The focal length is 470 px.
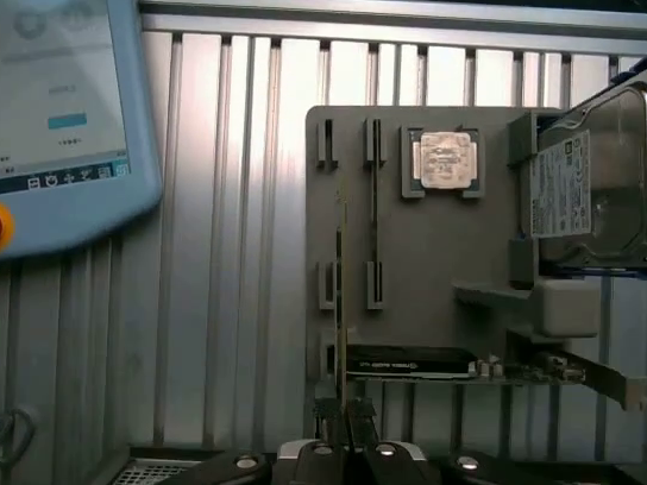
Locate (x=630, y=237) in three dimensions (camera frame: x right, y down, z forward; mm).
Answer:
(160, -3, 245)

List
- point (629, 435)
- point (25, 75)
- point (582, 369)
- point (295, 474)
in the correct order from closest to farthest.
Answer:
1. point (295, 474)
2. point (582, 369)
3. point (25, 75)
4. point (629, 435)

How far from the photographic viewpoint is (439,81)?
0.387 metres

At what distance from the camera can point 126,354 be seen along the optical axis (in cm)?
36.4

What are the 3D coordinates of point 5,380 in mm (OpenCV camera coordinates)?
(-252, 110, 359)

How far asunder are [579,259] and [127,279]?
32.4 cm

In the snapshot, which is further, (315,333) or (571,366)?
(315,333)

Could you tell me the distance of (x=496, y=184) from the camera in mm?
375

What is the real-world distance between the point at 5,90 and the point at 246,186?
0.621 ft

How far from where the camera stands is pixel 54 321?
0.364 m

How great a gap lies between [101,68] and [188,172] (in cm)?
9.7

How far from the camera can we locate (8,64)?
13.51 inches

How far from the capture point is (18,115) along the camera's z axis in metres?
0.340

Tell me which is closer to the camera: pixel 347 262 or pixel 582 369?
pixel 582 369

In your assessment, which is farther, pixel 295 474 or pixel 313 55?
pixel 313 55

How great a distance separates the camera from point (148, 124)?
1.129 feet

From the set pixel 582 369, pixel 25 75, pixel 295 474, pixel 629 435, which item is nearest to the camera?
pixel 295 474

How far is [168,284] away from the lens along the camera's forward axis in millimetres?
367

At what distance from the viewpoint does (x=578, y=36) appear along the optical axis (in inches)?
15.63

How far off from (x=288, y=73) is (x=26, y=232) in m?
0.231

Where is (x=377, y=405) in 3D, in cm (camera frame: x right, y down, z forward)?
(4.3, 13.1, 37.2)

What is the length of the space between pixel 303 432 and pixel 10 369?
0.239m

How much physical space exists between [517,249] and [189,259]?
0.836ft
